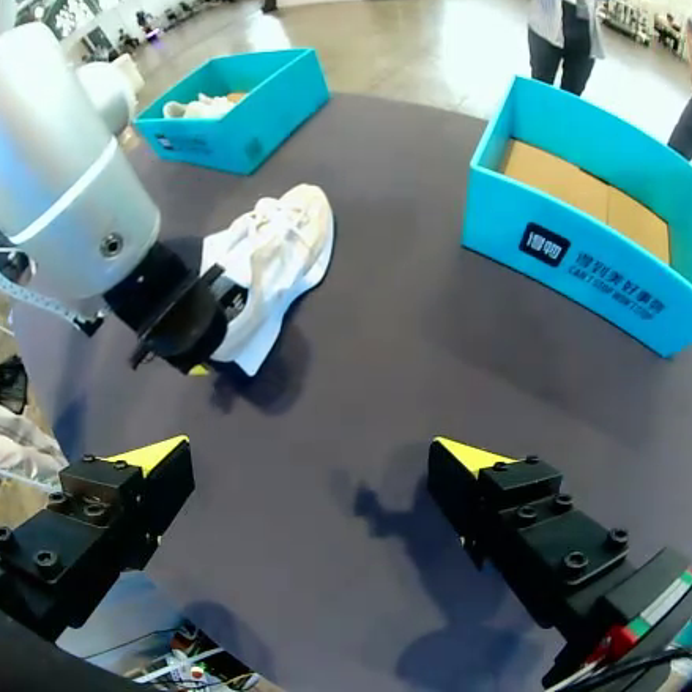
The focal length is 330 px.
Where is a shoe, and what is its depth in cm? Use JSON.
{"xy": [273, 251], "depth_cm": 37.2}
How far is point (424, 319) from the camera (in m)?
0.389
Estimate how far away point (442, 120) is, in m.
0.527
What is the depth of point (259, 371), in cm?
42.2
